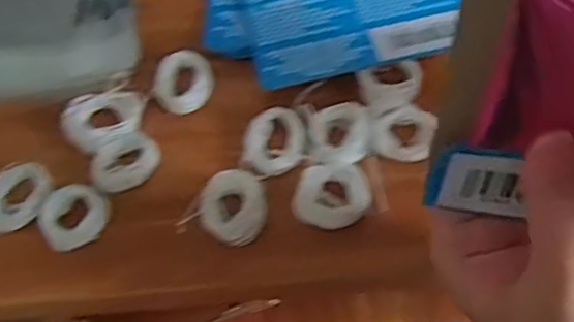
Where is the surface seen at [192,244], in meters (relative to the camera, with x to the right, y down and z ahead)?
(-0.043, 0.039, 0.332)

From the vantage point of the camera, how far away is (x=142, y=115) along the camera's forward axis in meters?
0.359

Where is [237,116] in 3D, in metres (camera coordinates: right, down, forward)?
(-0.024, -0.022, 0.362)

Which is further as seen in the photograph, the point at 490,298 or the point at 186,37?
the point at 186,37

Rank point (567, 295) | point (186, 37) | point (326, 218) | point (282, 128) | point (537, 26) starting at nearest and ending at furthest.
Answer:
point (537, 26) < point (567, 295) < point (326, 218) < point (282, 128) < point (186, 37)

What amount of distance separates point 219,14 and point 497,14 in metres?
0.239

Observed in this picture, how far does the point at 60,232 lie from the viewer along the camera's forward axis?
1.084 feet

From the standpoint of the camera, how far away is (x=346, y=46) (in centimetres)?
35.9

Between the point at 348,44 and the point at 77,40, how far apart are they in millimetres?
144

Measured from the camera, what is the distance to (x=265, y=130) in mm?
347

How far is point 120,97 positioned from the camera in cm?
36.5

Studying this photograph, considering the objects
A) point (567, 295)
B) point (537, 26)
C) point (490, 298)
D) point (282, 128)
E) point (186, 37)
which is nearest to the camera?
point (537, 26)

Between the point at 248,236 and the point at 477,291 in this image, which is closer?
the point at 477,291

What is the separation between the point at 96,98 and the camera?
1.211ft

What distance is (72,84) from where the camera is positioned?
1.221 ft

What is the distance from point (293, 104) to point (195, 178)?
0.059m

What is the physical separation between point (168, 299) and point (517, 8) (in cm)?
22.6

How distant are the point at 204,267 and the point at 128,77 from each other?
10.5cm

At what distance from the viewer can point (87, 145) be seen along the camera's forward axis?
354 mm

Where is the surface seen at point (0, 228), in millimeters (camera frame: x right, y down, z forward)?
(-134, 32, 343)

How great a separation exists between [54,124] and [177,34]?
0.078m

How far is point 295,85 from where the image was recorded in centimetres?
35.2

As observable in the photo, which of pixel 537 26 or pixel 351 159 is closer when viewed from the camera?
pixel 537 26
